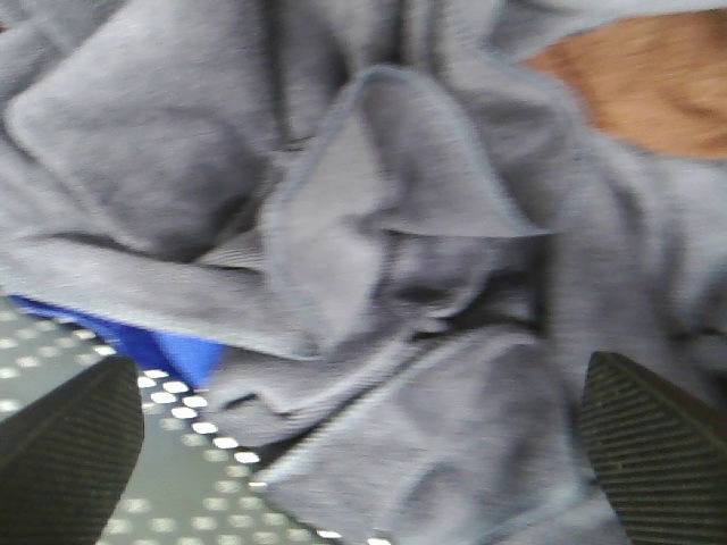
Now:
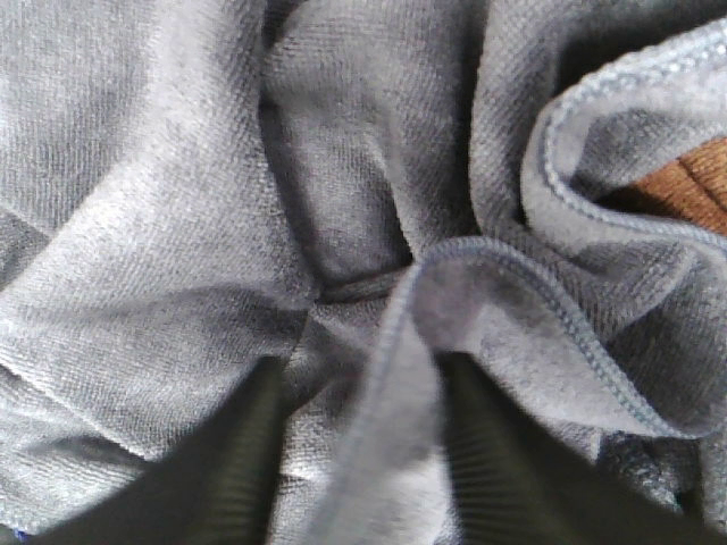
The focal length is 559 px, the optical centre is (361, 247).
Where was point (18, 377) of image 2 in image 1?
[38, 159]
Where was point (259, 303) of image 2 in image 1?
[234, 139]
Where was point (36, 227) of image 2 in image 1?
[62, 42]
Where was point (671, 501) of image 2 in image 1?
[526, 309]
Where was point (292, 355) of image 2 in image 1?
[256, 191]
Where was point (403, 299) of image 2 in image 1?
[349, 82]
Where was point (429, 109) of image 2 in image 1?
out of view
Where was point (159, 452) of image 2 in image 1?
[143, 243]
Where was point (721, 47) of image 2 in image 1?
out of view
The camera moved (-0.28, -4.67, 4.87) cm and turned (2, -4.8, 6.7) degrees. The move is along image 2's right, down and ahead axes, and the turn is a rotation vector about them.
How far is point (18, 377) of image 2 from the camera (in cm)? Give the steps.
Same point in image 1: (38, 159)
Lens distortion: small
Corrected for the turn = (38, 159) rotated by (-2, 4.8, -6.7) degrees = (92, 216)
Shift in y = 216 − 377 = -161 px
Pixels from centre = 216 − 247 = -31 px
Depth = (focal length × move down − pixels from centre × move ahead) / shift = (559 × (-4.67) − (-31) × 4.87) / (-161) = (-2610.53 − (-150.97)) / (-161) = -2459.56 / (-161) = 15.3 cm
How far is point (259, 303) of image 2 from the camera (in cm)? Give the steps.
Same point in image 1: (234, 139)
Lens distortion: small
Corrected for the turn = (234, 139) rotated by (-2, 4.8, -6.7) degrees = (273, 173)
Shift in y = 173 − 303 = -130 px
Pixels from centre = 173 − 247 = -74 px
Depth = (focal length × move down − pixels from centre × move ahead) / shift = (559 × (-4.67) − (-74) × 4.87) / (-130) = (-2610.53 − (-360.38)) / (-130) = -2250.15 / (-130) = 17.3 cm
